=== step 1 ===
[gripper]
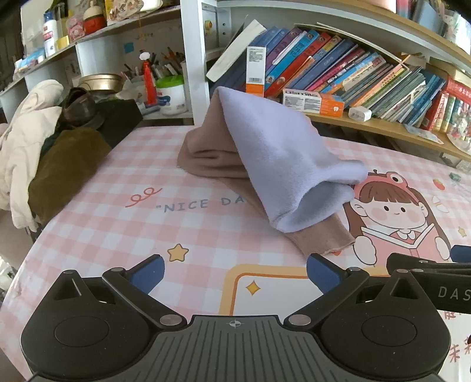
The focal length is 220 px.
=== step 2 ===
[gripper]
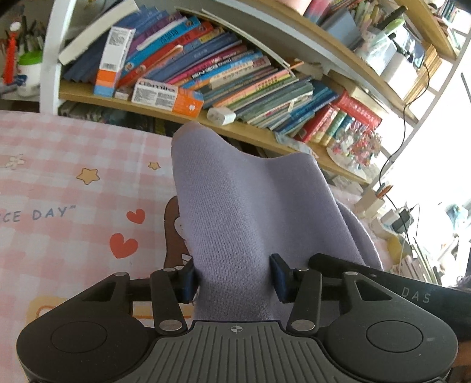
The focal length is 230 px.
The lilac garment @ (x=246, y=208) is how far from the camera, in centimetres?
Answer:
~13.8 cm.
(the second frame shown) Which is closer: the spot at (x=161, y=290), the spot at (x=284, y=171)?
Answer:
The spot at (x=161, y=290).
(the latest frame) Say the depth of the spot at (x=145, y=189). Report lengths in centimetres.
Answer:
~30.3 cm.
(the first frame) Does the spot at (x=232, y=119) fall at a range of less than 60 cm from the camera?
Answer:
Yes.
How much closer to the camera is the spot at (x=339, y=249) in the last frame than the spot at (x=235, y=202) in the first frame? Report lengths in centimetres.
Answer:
15.9 cm.
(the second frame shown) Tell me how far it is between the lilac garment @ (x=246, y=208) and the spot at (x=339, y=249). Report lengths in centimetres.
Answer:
~7.7 cm.
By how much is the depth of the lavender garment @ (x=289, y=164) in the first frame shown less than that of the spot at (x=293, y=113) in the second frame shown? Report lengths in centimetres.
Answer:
33.3 cm.
